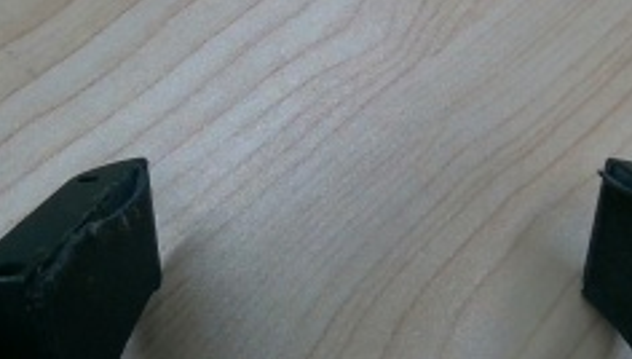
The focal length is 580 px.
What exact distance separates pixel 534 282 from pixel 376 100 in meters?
0.047

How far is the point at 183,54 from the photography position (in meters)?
0.127

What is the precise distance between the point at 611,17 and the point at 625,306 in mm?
75

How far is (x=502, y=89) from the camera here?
12.1cm

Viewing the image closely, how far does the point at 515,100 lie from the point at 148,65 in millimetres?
77

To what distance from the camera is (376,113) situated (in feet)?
0.391

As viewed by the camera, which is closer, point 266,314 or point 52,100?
point 266,314

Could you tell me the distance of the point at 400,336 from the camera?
0.321ft

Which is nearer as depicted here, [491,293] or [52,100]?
[491,293]

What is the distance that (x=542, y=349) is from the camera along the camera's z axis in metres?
0.096

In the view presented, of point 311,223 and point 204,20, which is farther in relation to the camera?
point 204,20

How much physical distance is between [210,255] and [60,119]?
0.045 meters

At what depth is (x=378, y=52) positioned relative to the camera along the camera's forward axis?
12.7 centimetres

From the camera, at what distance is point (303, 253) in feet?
0.346

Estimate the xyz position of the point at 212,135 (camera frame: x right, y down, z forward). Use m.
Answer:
(-0.020, -0.009, 0.118)

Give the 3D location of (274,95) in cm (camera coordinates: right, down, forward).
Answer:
(-0.8, -1.7, 12.2)

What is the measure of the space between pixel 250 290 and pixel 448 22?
0.241ft

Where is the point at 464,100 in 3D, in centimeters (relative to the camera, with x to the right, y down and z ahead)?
(3.1, -1.6, 12.0)

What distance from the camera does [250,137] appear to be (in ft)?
0.385

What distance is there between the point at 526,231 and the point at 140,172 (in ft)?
0.225

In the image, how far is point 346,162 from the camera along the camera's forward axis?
0.114 metres
